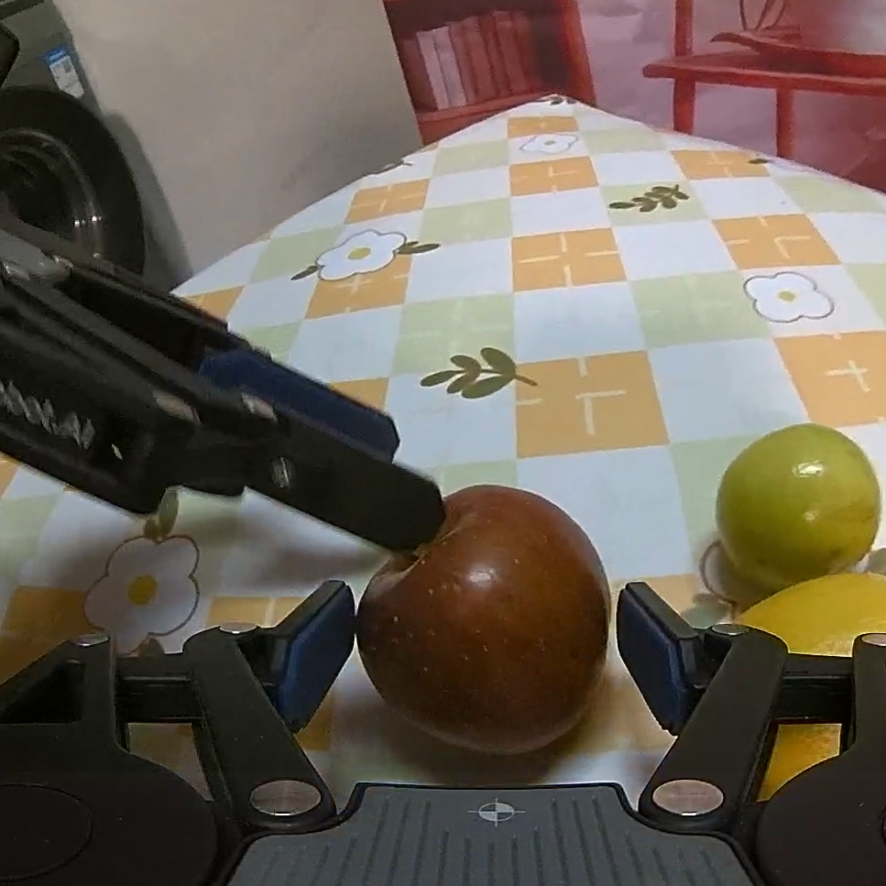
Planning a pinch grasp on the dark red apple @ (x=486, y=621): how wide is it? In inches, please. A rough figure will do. 2 inches or so.
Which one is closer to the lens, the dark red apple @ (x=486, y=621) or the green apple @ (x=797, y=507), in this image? That would be the dark red apple.
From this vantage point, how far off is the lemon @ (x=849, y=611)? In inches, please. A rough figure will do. Close to 5 inches.
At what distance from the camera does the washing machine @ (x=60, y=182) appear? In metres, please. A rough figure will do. 0.94 metres from the camera.
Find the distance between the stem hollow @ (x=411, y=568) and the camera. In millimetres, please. About 129 millimetres from the camera.
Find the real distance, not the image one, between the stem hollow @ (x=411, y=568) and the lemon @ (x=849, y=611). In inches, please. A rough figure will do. About 4 inches apart.
